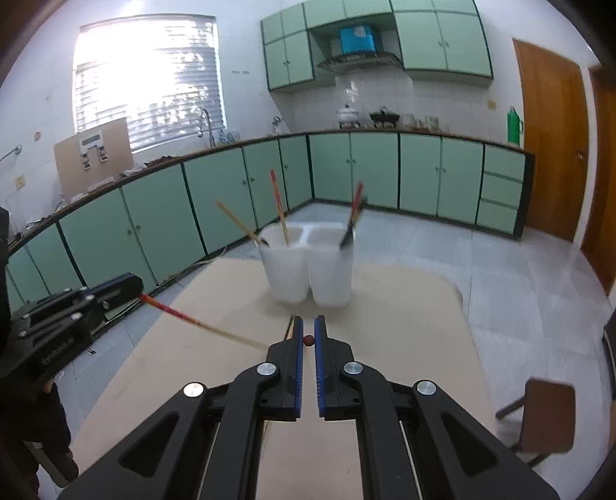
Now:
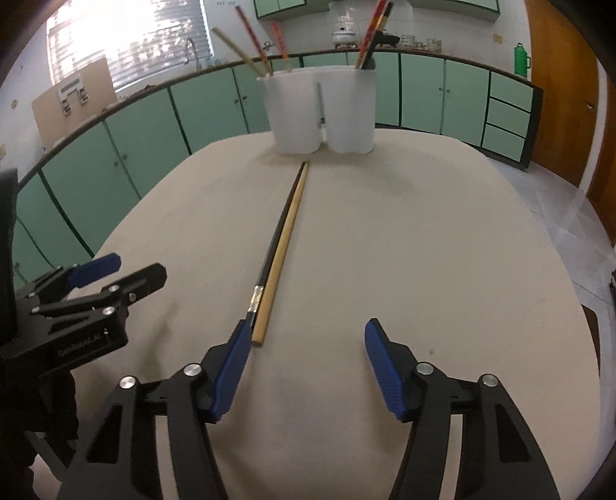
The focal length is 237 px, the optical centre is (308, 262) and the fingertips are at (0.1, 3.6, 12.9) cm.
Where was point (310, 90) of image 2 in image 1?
[299, 263]
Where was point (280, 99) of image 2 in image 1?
[273, 266]
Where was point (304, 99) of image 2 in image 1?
[294, 268]
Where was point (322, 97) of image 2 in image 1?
[308, 266]
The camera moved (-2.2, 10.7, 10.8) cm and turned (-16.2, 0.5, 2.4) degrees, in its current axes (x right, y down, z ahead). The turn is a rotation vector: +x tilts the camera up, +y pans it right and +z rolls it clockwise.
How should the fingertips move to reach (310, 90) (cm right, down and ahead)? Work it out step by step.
Same point in image 1: (299, 263)
Lens distortion: too large to triangulate
Depth by eye ~ 23.1 cm
Right of the camera ~ 0.3 cm
Down from the camera ~ -20.7 cm
Offset = (right, down, depth) - fingertips = (0.3, -20.7, 23.1) - (0.1, 3.6, 12.9) = (0.2, -24.3, 10.2) cm
Between the fingers? no
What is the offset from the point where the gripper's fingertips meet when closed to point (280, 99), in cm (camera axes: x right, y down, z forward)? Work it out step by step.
Same point in image 1: (273, 266)
Lens distortion: too large to triangulate
Depth by eye ~ 24.1 cm
Right of the camera ~ -3.4 cm
Down from the camera ~ -20.0 cm
Offset = (right, down, depth) - fingertips = (-3.4, -20.0, 24.1) - (0.1, 3.6, 12.9) = (-3.5, -23.6, 11.2) cm
Between the fingers? no
